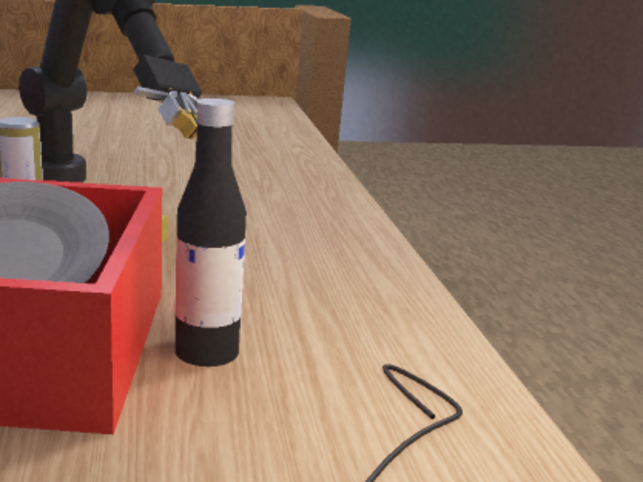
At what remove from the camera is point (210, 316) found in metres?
0.671

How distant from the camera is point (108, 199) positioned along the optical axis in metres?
0.766

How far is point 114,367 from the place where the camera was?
567mm

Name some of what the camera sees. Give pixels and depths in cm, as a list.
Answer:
- plate [3, 234]: 68.2 cm

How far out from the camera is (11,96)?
1749mm

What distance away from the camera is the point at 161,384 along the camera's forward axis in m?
0.653

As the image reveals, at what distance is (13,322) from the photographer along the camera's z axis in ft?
1.773
